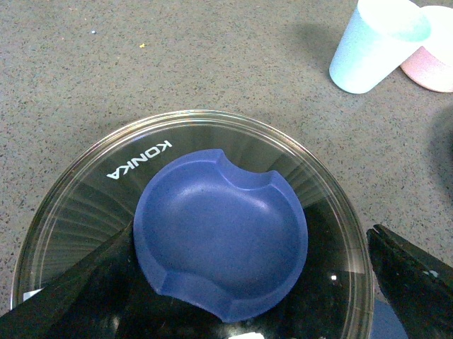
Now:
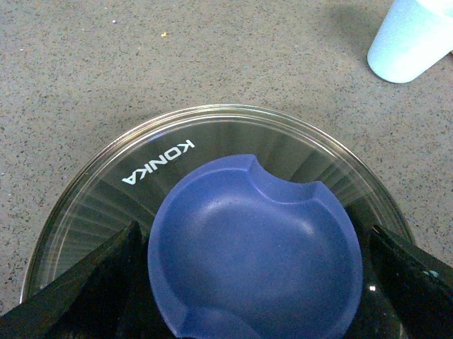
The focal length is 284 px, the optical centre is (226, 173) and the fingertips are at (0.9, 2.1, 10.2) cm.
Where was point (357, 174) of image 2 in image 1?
[315, 172]
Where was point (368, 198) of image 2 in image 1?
[326, 195]
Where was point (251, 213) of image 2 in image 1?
[219, 198]
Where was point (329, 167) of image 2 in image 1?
[295, 168]
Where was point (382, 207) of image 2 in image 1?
[337, 203]
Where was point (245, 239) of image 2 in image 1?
[214, 218]
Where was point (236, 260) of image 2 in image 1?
[207, 235]
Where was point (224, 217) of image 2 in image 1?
[197, 201]
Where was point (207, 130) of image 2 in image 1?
[183, 132]
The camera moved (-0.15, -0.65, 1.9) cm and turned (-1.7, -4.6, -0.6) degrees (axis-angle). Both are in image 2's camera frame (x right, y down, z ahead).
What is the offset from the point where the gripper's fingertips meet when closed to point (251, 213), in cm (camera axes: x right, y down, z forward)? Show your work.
Same point in image 1: (219, 198)
Lens distortion: small
Without the rotation = (219, 198) rotated by (1.7, 4.6, 0.6) degrees = (242, 190)
Disparity in y = 190 - 213 = -23 px
Pixels from centre = 190 - 173 = 17 px
Depth = (focal length * move down - pixels from centre * move ahead) / disparity = (284 * (-0.65) - 17 * 1.9) / (-23) = (-184.6 - 32.3) / (-23) = -216.9 / (-23) = 9.4 cm
Right of the camera = (x - centre x) * depth / focal length = (251 - 226) * 9.4 / 284 = 0.8 cm
Down from the camera = (y - centre y) * depth / focal length = (213 - 173) * 9.4 / 284 = 1.3 cm
From the fingertips = (right, down, depth) - fingertips = (0.8, 1.3, 9.4) - (0.9, 2.1, 10.2) = (-0.1, -0.8, -0.8) cm
Is that point where the fingertips would close? maybe
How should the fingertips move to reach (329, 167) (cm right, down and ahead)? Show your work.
Same point in image 1: (295, 168)
Lens distortion: small
Without the rotation = (295, 168) rotated by (1.7, 4.6, 0.6) degrees = (320, 160)
Disparity in x = 320 - 329 = -9 px, too small to triangulate
Estimated depth: about 14.9 cm
Right of the camera = (x - centre x) * depth / focal length = (329 - 226) * 14.9 / 284 = 5.4 cm
Down from the camera = (y - centre y) * depth / focal length = (167 - 173) * 14.9 / 284 = -0.3 cm
From the fingertips = (right, down, depth) - fingertips = (5.4, -0.3, 14.9) - (0.9, 2.1, 10.2) = (4.5, -2.4, 4.7) cm
Is that point where the fingertips would close? no
